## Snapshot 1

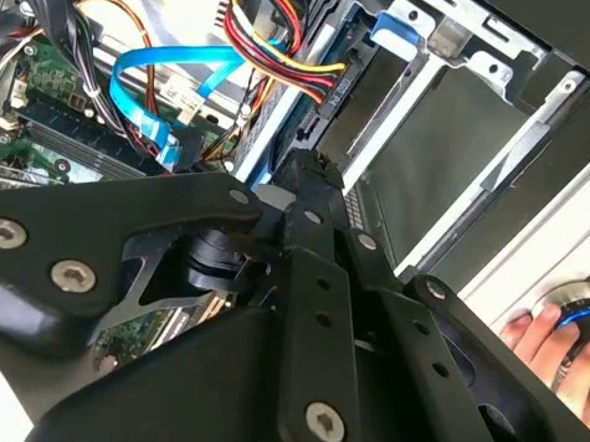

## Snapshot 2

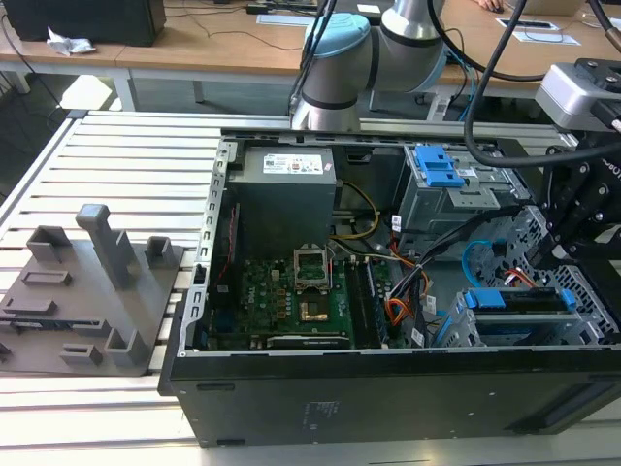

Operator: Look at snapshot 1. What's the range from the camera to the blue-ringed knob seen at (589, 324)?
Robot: Roughly 413 millimeters from the viewpoint.
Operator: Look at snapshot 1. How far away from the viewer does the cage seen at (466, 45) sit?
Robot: Around 179 millimeters.
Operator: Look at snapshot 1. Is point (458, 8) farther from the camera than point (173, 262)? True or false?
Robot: True.
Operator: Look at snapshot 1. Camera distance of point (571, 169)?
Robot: Its depth is about 181 millimeters.
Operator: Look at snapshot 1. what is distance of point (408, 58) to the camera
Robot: Approximately 173 millimeters.
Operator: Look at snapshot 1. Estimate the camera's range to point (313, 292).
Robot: Point (313, 292) sits about 89 millimeters away.
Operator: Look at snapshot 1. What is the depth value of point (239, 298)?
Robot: Point (239, 298) sits about 109 millimeters away.
